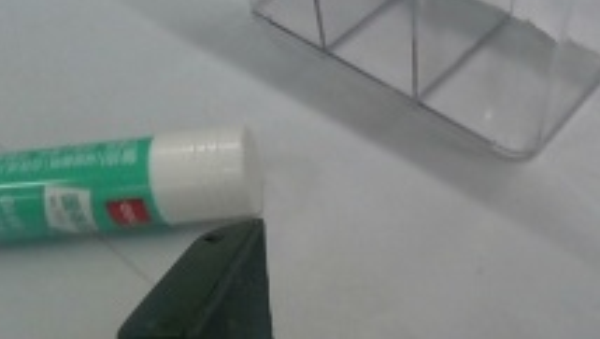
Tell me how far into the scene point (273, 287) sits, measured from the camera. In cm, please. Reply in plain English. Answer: Looking through the camera, point (273, 287) is about 17.0 cm away.
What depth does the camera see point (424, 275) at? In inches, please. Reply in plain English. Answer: The distance between the lens and point (424, 275) is 6.5 in.
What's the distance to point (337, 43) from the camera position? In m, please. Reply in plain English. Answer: Point (337, 43) appears at a camera distance of 0.221 m.
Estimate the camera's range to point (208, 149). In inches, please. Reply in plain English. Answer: Along the camera's viewing axis, point (208, 149) is 6.8 in out.
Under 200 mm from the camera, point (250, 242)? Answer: yes
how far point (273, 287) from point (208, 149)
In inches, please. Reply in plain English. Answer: Taking depth into account, point (273, 287) and point (208, 149) are 1.6 in apart.
